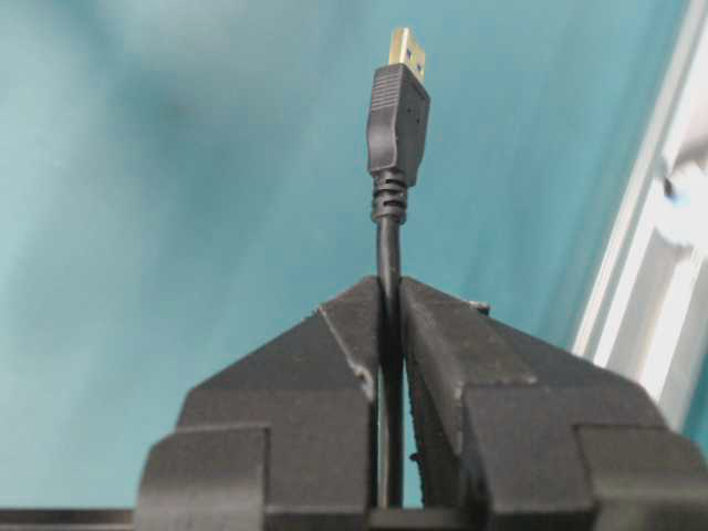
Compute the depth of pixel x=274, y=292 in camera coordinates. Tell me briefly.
Estimated at 234 mm.
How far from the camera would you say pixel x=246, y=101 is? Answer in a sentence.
The depth is 247 mm.
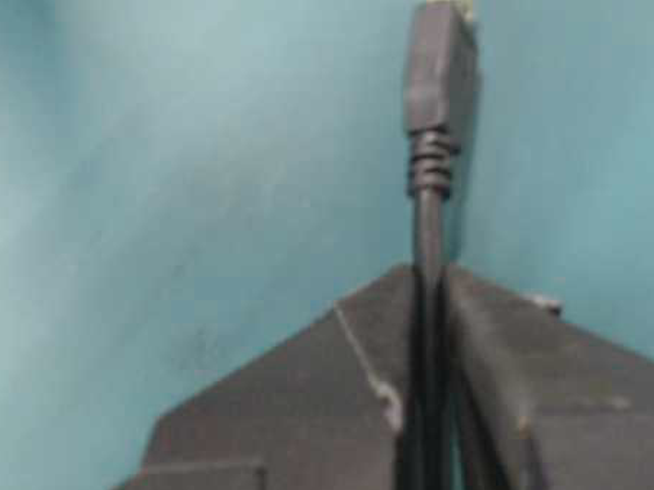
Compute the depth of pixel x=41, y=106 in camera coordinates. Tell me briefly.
Estimated at 156 mm.
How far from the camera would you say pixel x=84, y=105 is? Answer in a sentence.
The depth is 157 mm.
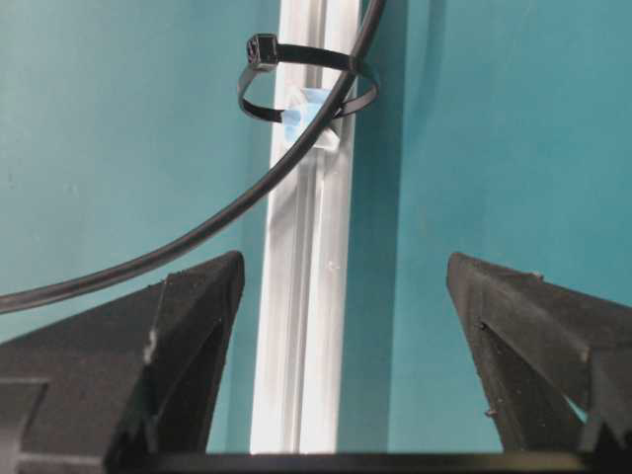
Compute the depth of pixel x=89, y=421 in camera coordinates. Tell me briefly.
Estimated at 77 mm.
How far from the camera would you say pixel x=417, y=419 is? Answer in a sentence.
The depth is 247 mm.
